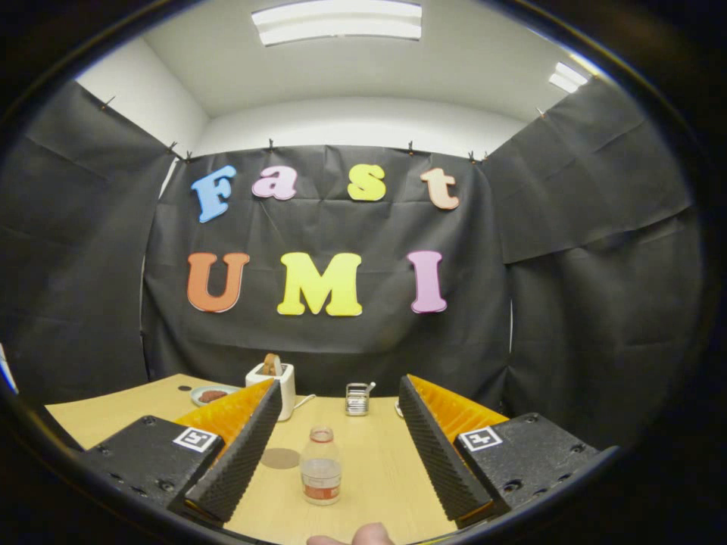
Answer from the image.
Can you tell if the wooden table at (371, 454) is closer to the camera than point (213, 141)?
Yes

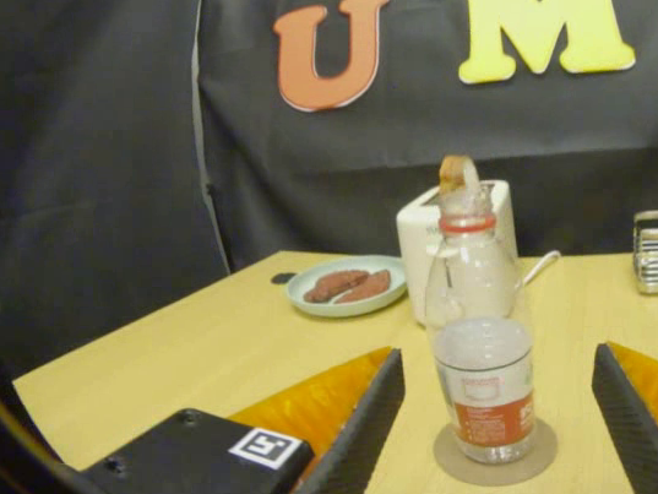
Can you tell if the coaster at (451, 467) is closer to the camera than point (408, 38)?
Yes

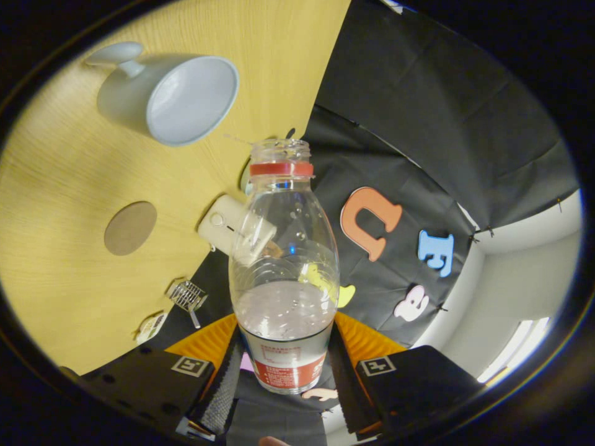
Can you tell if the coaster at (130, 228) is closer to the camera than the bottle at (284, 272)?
No

